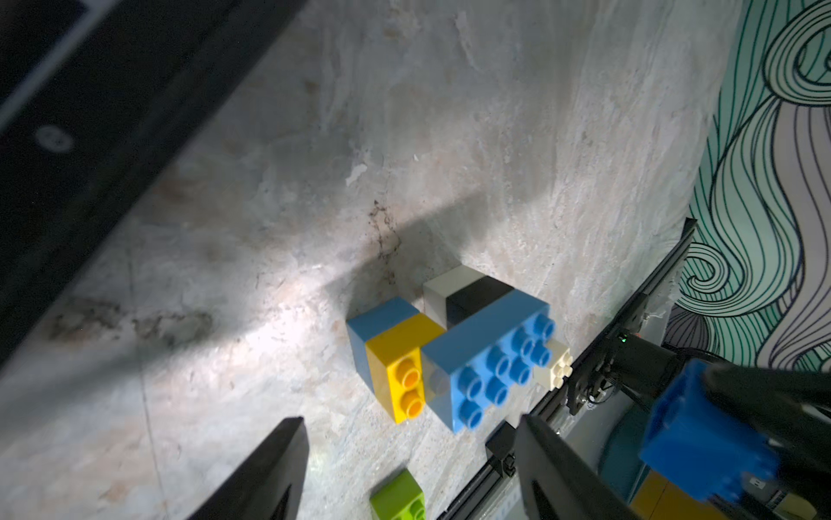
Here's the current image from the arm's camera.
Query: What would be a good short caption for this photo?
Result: Colourful toy bricks on a marbled surface
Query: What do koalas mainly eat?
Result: Eucalyptus leaves
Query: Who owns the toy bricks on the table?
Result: The photo can't tell me that.
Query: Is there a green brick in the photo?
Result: Yes, a green brick is partly visible at the bottom edge.
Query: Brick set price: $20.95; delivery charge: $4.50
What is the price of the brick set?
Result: The brick set costs $20.95.
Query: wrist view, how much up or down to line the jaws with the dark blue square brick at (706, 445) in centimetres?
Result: 1 cm down
